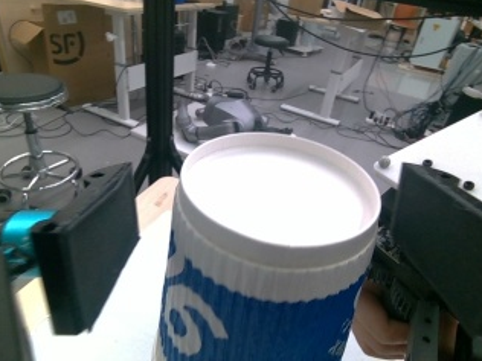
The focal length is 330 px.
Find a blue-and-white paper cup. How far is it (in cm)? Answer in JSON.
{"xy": [278, 200], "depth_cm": 9.2}
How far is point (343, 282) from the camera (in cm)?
8.4
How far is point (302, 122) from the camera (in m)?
2.56
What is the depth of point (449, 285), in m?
0.08
